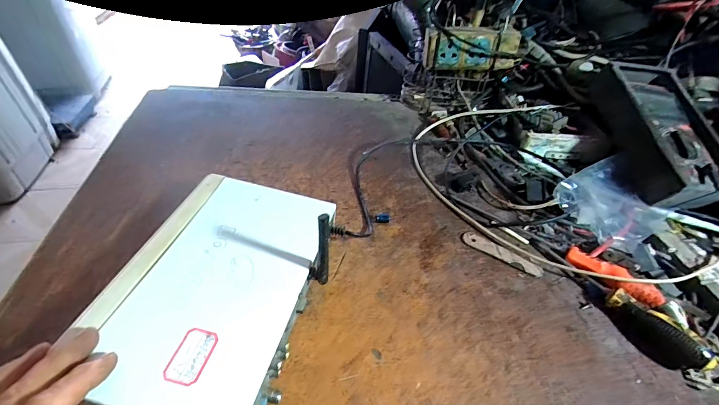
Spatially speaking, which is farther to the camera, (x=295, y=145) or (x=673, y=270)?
(x=295, y=145)

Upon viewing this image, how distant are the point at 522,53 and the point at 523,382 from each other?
1.572ft

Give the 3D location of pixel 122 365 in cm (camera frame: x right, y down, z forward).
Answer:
(-15.8, 10.9, 23.9)

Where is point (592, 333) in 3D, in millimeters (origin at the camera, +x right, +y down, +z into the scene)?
(223, 126, 343)

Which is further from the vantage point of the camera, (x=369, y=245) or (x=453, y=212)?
(x=453, y=212)

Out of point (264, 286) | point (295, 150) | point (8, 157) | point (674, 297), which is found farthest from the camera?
point (8, 157)

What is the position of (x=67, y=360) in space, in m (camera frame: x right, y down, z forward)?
(-0.185, 0.100, 0.227)

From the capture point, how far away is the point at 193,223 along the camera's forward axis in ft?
1.10

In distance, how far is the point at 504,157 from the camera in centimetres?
52.8

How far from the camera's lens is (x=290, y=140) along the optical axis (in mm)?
527

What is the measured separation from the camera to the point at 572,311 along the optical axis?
36.1 cm

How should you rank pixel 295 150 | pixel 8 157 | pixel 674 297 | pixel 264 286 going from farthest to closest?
pixel 8 157
pixel 295 150
pixel 674 297
pixel 264 286

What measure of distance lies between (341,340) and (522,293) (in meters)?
0.19

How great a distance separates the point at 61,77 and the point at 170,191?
228.2cm

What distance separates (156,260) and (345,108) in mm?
415

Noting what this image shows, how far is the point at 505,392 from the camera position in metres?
0.29

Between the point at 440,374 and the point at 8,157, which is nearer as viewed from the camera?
the point at 440,374

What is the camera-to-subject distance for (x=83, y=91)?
2123mm

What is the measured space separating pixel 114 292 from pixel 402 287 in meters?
0.25

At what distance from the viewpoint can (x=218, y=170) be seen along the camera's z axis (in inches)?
17.78

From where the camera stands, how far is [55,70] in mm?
1983

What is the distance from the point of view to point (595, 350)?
1.083 feet

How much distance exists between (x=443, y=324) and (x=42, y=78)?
2534 mm
